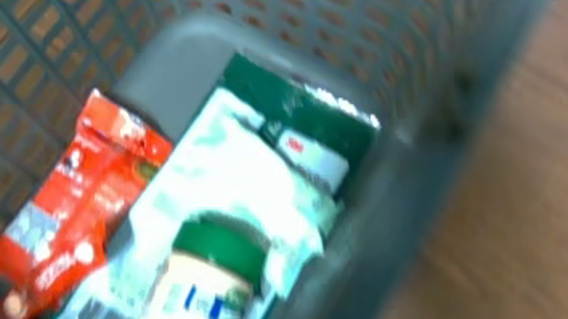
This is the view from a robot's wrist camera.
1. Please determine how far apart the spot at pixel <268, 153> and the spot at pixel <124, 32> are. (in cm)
14.8 cm
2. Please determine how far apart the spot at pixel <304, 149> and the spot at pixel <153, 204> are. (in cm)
12.8 cm
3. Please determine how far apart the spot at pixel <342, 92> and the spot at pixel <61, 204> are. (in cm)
24.7 cm
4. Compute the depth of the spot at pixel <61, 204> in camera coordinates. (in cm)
39.1 cm
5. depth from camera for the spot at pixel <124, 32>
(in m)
0.408 m
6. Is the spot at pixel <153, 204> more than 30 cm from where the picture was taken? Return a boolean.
True
